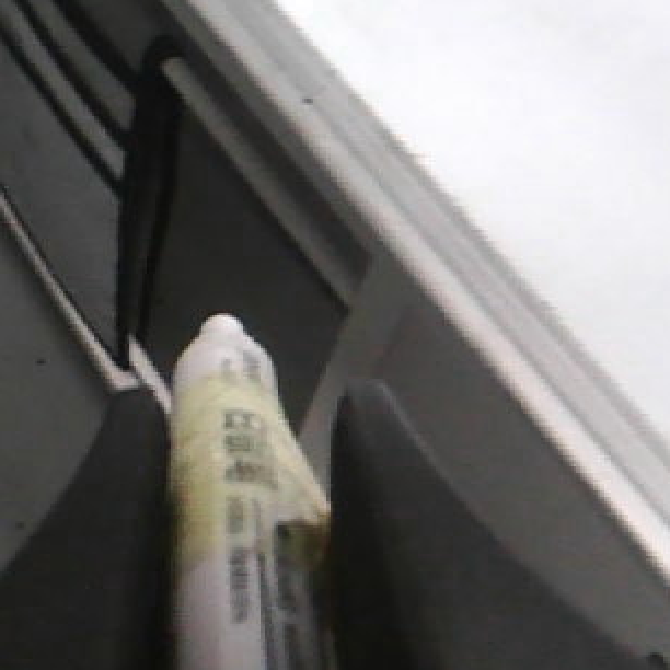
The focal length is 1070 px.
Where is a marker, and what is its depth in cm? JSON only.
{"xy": [237, 500], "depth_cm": 9.8}
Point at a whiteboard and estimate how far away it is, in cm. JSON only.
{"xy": [594, 7], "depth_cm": 26.0}
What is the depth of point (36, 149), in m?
0.64
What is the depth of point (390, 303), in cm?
36.6
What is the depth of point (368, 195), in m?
0.27
